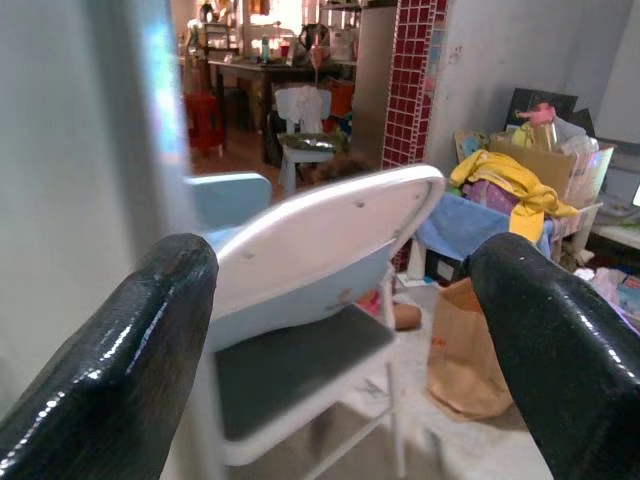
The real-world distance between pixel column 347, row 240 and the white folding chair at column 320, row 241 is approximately 6.2 centimetres.
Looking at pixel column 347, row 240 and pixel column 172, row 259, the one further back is pixel column 347, row 240.
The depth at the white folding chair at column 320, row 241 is 50.8 centimetres.
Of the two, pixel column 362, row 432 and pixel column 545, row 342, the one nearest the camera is pixel column 545, row 342.
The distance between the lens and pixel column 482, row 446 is 97.0 centimetres.
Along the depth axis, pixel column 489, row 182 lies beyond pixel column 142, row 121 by 108.9 centimetres.
